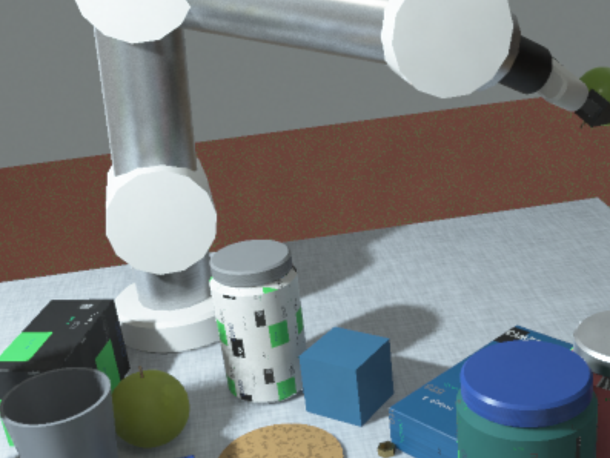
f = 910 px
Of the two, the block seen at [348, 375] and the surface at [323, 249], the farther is the surface at [323, 249].
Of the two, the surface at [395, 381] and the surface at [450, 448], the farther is the surface at [395, 381].
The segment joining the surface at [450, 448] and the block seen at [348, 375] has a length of 4.3 inches.
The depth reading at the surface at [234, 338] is 29.9 inches.
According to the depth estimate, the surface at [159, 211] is 33.1 inches from the camera.
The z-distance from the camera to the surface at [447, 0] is 28.6 inches.
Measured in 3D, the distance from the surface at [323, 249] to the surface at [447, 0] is 16.5 inches.
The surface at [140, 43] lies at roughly 31.6 inches from the camera.
